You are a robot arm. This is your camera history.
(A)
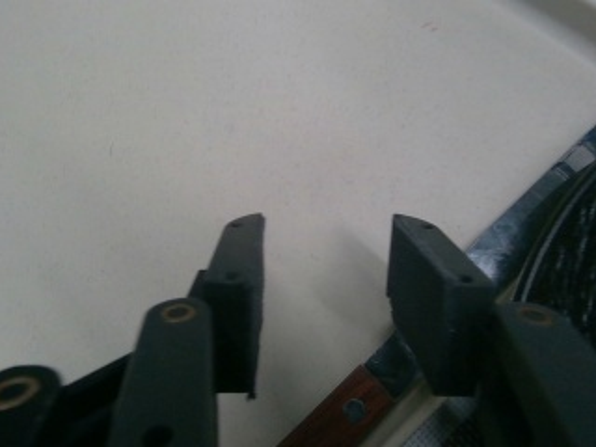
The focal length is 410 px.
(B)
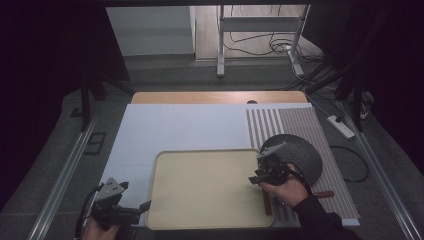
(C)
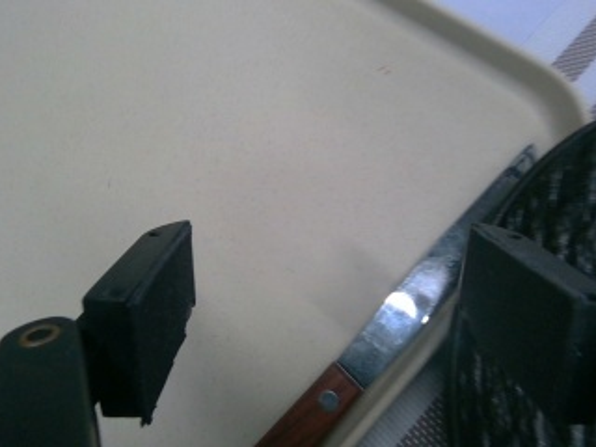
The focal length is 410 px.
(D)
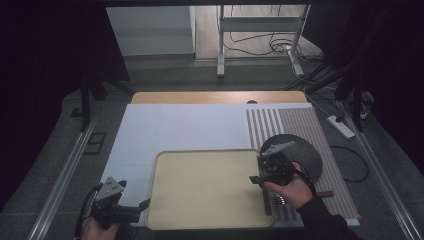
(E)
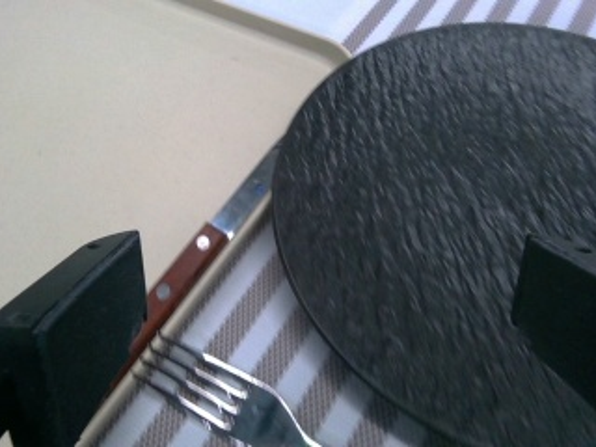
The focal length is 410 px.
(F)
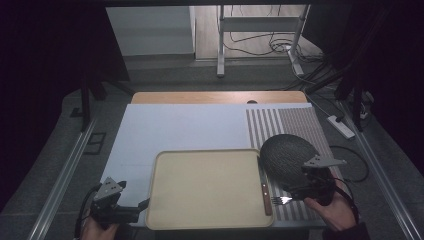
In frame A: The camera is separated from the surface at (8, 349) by 14.1 cm.
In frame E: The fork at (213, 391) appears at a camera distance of 16.3 cm.
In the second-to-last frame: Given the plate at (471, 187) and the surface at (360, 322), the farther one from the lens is the plate at (471, 187).
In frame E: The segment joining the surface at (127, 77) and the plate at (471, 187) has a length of 21.3 cm.
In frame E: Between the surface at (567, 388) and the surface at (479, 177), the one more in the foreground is the surface at (567, 388).
